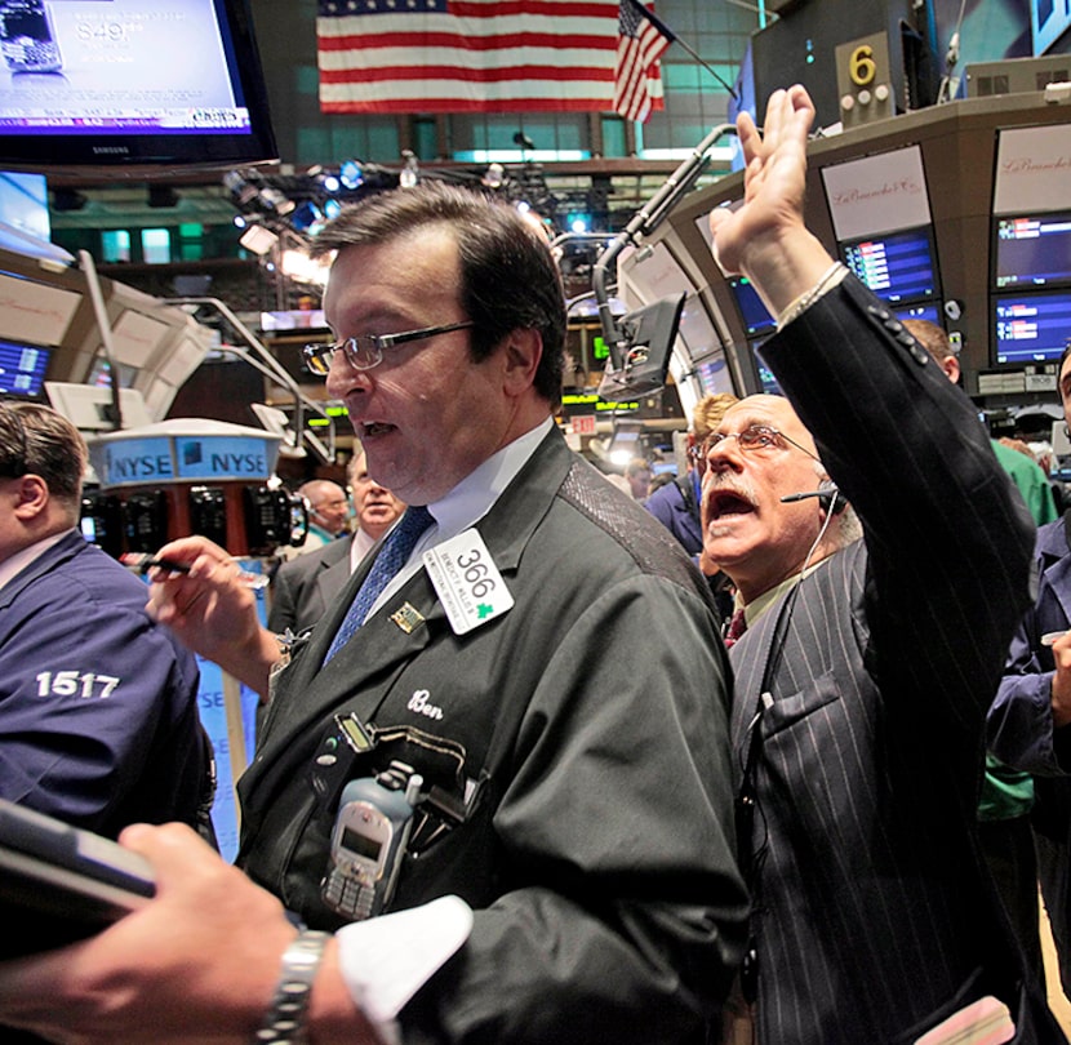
In the real world, the longest dimension of the mobile phone located at (368, 846) is about 0.095 metres.
The span of the eyeglasses located at (369, 347) along its longest direction is 0.141 metres.
The width across the mobile phone located at (368, 846) works out to 0.051 metres.
Straight-line distance, the mobile phone located at (368, 846) to the white shirt cuff located at (399, 956): 0.110 metres.
Edge to edge, the black pen located at (183, 568) spans 0.009 metres.
In camera coordinates, the black pen located at (183, 568) has a depth of 1.328 metres.
In real life, the black pen located at (183, 568) is about 0.156 metres long.
Of the white shirt cuff located at (399, 956) and the eyeglasses located at (369, 347), the more distant from the viewpoint is the eyeglasses.
